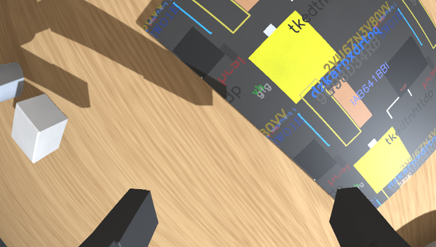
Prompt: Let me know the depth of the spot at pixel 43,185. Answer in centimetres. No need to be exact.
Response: 20

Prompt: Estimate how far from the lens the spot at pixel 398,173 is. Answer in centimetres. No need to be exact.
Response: 13

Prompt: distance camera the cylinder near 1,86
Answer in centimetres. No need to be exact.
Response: 13

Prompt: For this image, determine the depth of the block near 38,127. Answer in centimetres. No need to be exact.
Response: 13

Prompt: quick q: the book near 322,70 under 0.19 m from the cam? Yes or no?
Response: Yes

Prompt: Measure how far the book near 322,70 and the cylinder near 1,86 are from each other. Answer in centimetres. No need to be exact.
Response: 26

